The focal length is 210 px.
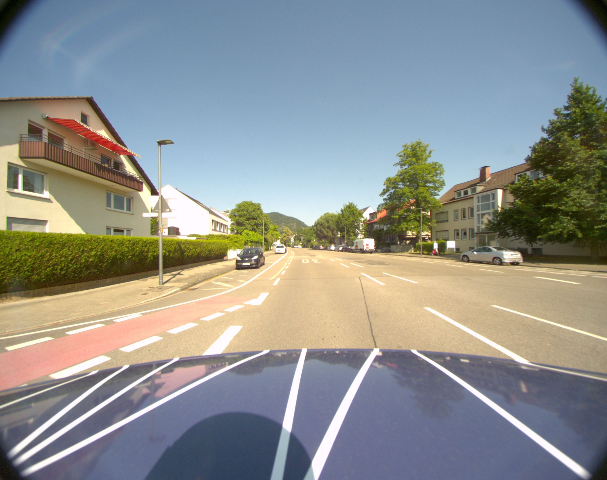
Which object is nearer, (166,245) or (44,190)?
(166,245)

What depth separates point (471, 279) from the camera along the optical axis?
379 inches

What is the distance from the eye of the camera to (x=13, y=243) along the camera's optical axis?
18.5 ft

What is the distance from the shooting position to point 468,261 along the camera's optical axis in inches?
682

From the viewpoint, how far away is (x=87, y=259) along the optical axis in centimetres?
714

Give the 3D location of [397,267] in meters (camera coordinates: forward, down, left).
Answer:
(14.80, 1.74, -6.47)

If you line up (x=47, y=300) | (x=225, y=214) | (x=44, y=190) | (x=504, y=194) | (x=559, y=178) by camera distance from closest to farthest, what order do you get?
(x=47, y=300)
(x=44, y=190)
(x=559, y=178)
(x=504, y=194)
(x=225, y=214)

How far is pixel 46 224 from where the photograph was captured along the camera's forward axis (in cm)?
1242

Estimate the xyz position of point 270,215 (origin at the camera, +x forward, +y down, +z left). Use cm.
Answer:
(4868, -601, 788)

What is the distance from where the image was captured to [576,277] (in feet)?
32.9

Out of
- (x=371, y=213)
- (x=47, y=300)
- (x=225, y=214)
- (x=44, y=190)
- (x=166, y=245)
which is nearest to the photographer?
(x=47, y=300)

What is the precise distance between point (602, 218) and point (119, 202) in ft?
121

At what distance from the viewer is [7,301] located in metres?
5.86

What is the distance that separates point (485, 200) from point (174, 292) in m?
34.1

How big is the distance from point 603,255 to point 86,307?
3249 cm

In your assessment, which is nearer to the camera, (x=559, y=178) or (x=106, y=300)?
(x=106, y=300)

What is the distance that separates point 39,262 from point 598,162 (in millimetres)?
27362

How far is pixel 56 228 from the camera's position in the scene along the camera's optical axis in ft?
42.2

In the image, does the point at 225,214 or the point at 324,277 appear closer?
the point at 324,277

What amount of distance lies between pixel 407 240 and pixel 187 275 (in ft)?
135

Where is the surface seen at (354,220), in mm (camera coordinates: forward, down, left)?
(52714, -5278, -12323)

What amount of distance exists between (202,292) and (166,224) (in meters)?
29.3

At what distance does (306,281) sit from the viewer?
9.86 m
